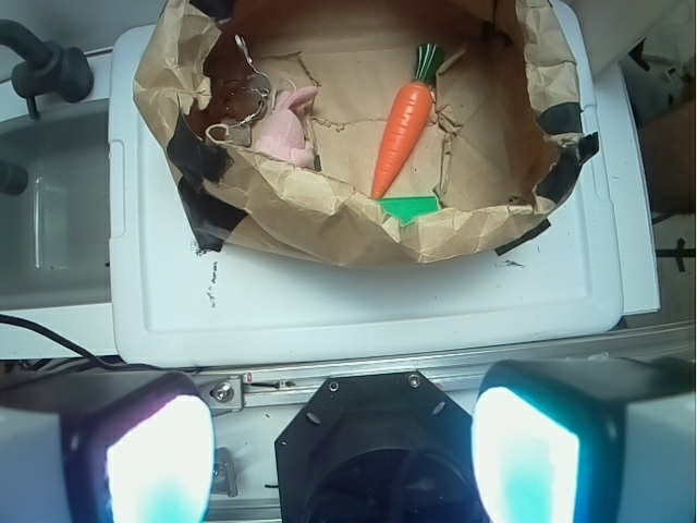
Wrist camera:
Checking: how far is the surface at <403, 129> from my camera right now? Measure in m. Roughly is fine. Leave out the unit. 0.30
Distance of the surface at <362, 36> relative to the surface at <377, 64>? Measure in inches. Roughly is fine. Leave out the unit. 1
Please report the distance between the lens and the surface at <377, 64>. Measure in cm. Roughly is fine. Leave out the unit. 32
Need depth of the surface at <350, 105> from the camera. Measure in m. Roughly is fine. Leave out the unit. 0.32
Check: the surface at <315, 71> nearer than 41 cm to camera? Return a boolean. True
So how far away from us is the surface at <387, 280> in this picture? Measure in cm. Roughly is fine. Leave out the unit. 32
